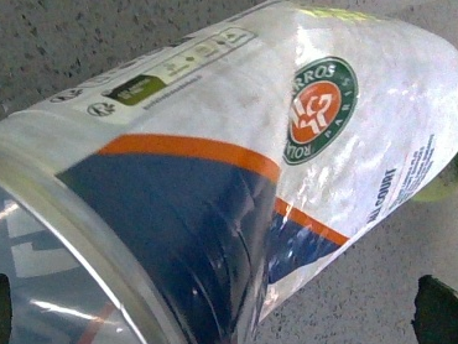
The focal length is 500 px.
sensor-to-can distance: 10 centimetres.
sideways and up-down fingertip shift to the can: Left: 0 centimetres; up: 3 centimetres.
